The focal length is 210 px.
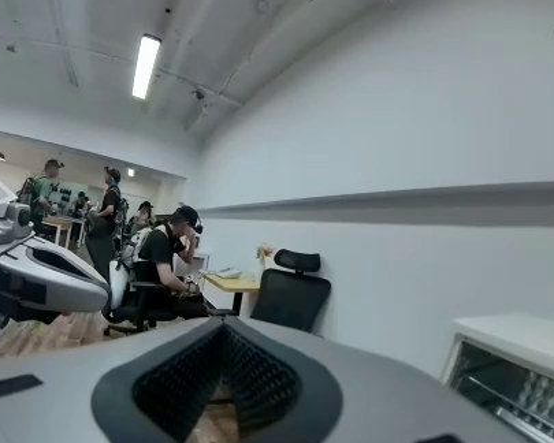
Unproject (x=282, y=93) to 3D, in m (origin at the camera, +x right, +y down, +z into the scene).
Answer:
(0.116, -1.413, 2.104)

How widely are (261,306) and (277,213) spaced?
3.057 ft

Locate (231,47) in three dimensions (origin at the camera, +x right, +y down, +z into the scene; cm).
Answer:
(-42.6, -211.3, 199.7)

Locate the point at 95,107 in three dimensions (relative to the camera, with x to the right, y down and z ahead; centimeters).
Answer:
(-311.2, -210.4, 243.1)

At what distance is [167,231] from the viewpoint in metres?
1.376

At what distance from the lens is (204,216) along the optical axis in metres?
3.510

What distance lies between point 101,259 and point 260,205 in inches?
63.34

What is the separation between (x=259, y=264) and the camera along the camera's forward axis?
68.52 inches

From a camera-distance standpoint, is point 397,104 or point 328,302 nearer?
point 397,104

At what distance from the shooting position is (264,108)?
2328 millimetres

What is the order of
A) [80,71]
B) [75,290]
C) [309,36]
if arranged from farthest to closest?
[80,71] → [309,36] → [75,290]

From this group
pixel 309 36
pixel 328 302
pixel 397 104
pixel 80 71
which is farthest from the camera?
pixel 80 71

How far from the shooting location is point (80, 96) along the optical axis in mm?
2206

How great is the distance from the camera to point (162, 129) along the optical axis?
3353 millimetres

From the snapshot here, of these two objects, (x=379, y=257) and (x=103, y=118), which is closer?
(x=379, y=257)

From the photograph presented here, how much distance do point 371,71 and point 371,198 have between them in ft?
3.025

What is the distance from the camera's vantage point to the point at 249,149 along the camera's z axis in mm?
2445

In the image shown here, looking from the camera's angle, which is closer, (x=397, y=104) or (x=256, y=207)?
(x=397, y=104)

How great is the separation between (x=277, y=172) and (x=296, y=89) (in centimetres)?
91.1

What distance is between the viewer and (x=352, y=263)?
1.409 meters

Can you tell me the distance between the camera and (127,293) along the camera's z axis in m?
1.277

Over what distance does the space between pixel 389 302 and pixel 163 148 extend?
407.3cm

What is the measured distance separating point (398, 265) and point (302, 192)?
34.39 inches
